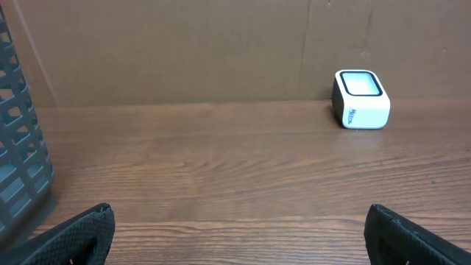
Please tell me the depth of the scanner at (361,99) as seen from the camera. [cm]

47.0 cm

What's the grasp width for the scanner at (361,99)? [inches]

4.4 in

